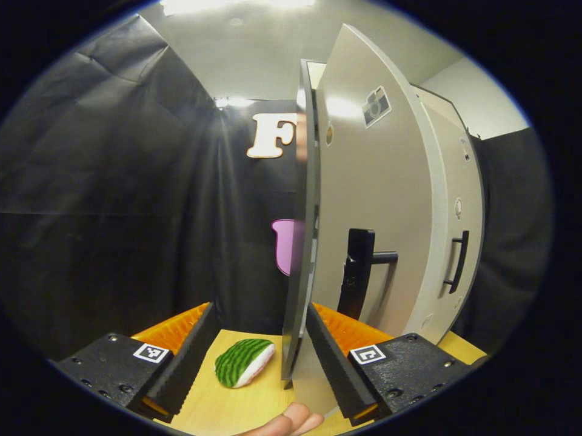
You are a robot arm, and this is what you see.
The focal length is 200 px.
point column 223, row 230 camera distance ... 823 millimetres
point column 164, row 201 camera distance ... 477 millimetres
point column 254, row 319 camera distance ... 872 millimetres
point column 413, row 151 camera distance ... 107 millimetres
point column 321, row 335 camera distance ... 96 millimetres
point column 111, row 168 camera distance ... 258 millimetres
